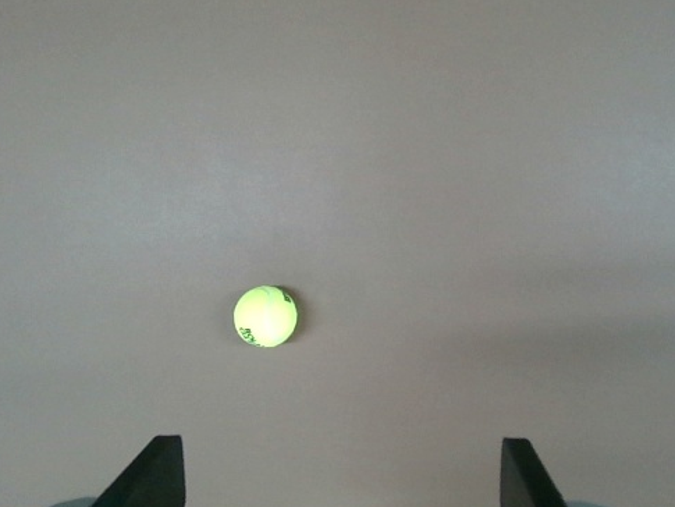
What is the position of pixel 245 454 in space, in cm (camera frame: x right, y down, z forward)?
(-11.1, 24.4, 65.5)

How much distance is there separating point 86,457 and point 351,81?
1.818ft

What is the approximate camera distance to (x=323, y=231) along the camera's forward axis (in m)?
0.631

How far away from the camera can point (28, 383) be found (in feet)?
2.223

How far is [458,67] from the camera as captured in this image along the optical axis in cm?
60.6

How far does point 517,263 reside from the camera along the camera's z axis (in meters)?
0.610

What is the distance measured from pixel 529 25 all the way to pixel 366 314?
1.234 feet

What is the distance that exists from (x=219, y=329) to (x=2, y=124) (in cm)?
35.2

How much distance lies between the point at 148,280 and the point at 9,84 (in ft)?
0.923

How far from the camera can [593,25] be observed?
589 mm

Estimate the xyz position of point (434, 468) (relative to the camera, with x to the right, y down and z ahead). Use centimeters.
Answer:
(11.7, 25.7, 63.2)

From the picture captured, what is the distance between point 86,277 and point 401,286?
14.76 inches

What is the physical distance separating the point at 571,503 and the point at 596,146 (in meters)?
0.421

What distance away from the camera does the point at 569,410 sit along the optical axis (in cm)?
61.1

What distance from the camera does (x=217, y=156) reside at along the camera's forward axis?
2.098 feet

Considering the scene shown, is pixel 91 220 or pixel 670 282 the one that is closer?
pixel 670 282

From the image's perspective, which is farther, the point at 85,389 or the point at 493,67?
the point at 85,389

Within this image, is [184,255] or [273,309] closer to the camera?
[273,309]

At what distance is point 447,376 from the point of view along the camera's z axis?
0.625 meters

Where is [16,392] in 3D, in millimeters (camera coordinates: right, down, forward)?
(-392, 170, 680)

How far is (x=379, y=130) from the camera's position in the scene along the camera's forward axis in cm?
61.9
